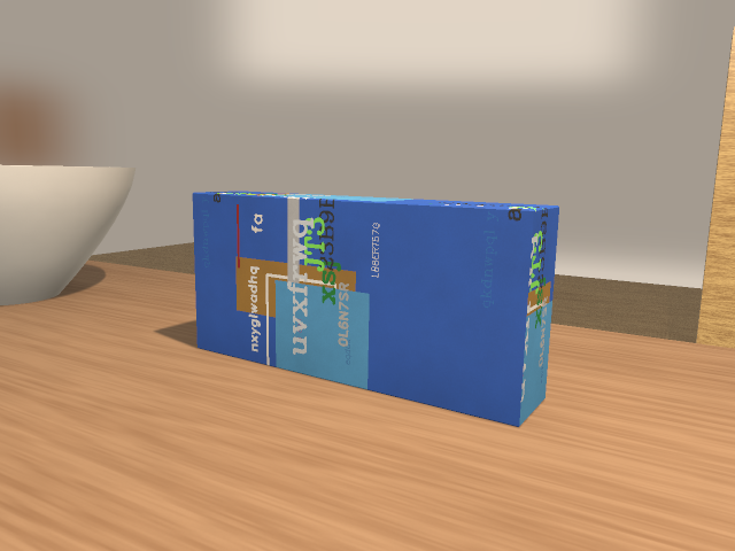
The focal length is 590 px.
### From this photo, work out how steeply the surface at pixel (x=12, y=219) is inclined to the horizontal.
61°

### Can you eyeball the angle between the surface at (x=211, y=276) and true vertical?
0°

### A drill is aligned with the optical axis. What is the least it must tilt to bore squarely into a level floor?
80°

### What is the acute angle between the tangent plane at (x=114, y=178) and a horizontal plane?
76°

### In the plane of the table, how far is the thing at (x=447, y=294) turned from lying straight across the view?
32°

